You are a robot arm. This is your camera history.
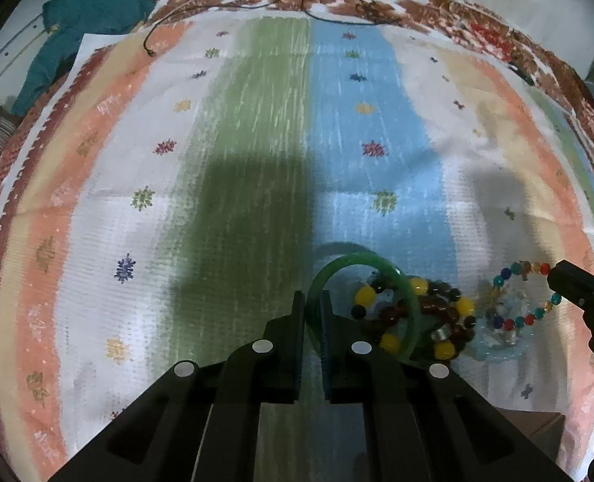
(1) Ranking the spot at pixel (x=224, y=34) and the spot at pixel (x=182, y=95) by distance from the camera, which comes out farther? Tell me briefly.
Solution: That's the spot at pixel (x=224, y=34).
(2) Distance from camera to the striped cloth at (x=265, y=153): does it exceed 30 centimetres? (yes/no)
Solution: No
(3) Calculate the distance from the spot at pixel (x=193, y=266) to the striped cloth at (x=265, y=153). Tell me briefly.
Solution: approx 10.5 centimetres
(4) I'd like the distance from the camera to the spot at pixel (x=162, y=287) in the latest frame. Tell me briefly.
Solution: It's about 15.0 centimetres away.
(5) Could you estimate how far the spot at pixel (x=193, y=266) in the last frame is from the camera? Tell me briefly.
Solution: 15.7 centimetres, roughly.
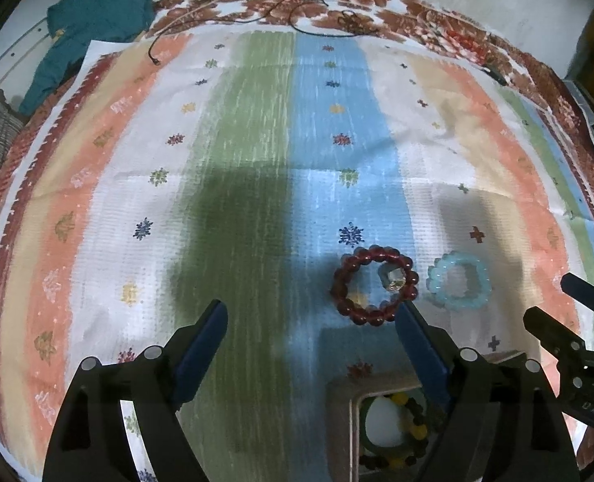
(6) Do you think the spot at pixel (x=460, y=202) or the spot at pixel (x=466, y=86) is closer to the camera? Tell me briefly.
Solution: That's the spot at pixel (x=460, y=202).
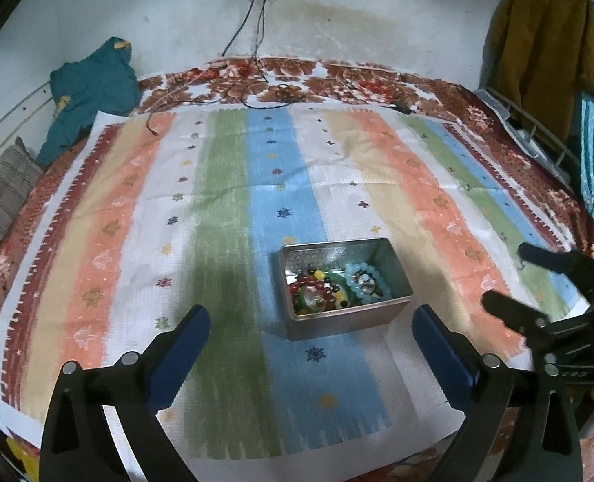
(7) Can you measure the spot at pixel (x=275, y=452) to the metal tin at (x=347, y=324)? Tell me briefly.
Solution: Roughly 16.7 centimetres in a straight line.
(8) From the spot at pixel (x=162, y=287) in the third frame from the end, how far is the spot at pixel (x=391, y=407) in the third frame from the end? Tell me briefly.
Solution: They're about 15.3 centimetres apart.
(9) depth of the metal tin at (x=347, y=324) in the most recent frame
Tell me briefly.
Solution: 26.9 centimetres, roughly.
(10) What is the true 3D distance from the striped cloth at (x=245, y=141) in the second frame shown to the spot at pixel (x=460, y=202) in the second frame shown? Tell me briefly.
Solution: That's roughly 24.3 centimetres.
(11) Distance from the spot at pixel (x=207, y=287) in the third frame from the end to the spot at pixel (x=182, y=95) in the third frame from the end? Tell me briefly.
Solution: Straight line: 21.6 centimetres.
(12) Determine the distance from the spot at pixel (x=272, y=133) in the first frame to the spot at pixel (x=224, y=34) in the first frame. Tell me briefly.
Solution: approx 25.5 centimetres
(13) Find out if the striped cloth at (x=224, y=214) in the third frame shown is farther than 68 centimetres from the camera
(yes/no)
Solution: No
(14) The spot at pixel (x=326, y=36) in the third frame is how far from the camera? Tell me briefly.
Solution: I'd say 78.7 centimetres.
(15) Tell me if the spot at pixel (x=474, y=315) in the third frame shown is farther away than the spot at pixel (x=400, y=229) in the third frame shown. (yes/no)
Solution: No
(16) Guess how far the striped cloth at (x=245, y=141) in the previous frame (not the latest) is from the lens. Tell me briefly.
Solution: That's 24.8 centimetres.
